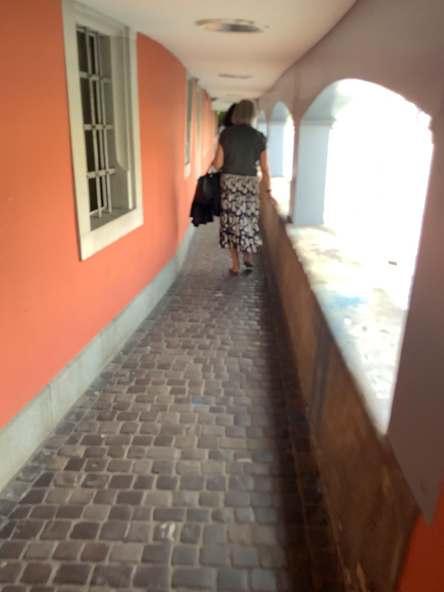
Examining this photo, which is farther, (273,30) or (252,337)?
(252,337)

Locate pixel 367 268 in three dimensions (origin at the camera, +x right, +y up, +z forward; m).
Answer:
(0.92, 0.13, 3.05)

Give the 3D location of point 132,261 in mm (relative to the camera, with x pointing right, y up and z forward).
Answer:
(-625, 197, 3416)

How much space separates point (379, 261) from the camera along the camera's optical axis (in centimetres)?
314

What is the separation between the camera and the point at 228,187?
4578mm

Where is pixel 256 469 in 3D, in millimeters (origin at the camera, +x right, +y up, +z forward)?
(158, -800, 2168)

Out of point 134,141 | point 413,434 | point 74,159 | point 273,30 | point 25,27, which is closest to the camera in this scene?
point 413,434

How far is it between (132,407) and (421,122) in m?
2.06

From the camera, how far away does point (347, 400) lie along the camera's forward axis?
184 centimetres

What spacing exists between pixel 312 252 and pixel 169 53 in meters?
1.87

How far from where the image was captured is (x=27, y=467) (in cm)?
214

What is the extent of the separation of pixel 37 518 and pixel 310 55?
10.2 ft

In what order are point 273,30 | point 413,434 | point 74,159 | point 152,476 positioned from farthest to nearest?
point 273,30 → point 74,159 → point 152,476 → point 413,434

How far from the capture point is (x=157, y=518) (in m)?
1.90

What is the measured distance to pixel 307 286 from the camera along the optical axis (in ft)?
9.84

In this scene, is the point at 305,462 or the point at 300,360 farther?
the point at 300,360

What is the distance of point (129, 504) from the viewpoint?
196 cm

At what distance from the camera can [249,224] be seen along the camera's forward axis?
463 cm

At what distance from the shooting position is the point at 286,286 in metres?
3.29

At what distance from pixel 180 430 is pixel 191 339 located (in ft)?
3.41

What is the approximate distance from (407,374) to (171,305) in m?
2.94

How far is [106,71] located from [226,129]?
1.54 meters

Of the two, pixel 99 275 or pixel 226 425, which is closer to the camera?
pixel 226 425
